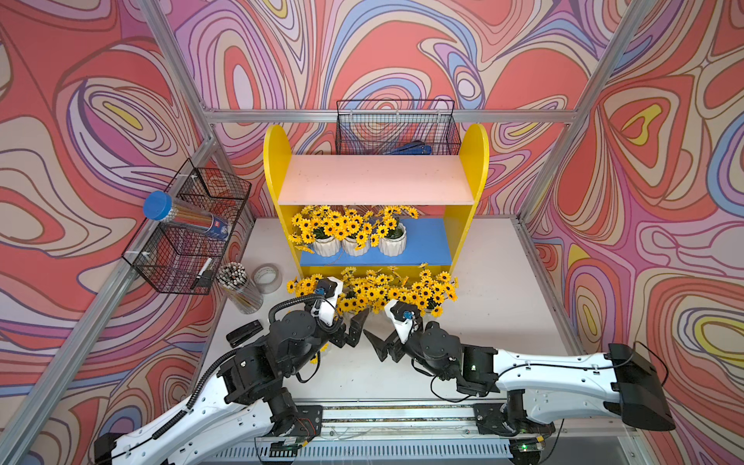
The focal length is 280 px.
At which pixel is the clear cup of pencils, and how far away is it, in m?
(232, 277), 0.815 m
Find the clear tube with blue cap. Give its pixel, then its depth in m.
(219, 227), 0.770 m
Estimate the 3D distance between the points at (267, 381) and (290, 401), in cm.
26.1
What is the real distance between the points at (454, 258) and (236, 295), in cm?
67.6
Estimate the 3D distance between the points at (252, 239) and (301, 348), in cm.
82.3
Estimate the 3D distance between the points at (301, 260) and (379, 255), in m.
0.252
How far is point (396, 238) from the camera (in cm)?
87.3
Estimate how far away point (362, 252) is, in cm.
90.9
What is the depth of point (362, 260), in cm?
91.6
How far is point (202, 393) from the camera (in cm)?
45.4
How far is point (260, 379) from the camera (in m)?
0.459
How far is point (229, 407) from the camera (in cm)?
44.1
